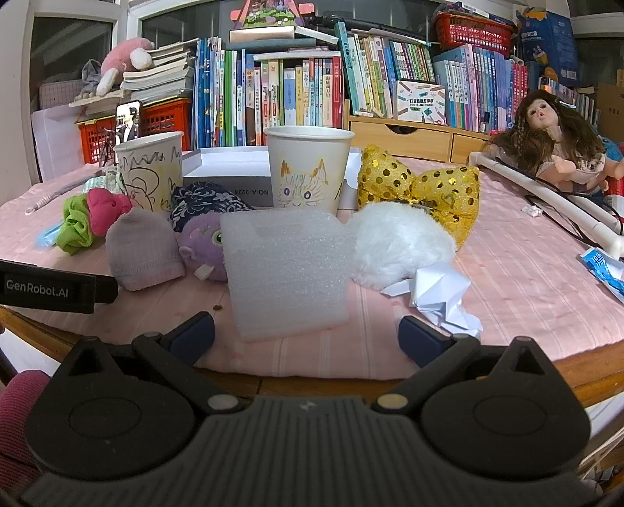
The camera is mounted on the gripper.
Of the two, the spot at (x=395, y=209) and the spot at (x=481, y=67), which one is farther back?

the spot at (x=481, y=67)

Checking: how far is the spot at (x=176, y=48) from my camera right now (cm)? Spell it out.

fifty-four centimetres

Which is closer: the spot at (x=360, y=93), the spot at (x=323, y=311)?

the spot at (x=323, y=311)

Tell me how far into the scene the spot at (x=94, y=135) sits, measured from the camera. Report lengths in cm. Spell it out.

sixty-one centimetres

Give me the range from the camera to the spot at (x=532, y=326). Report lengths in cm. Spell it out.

fifteen centimetres

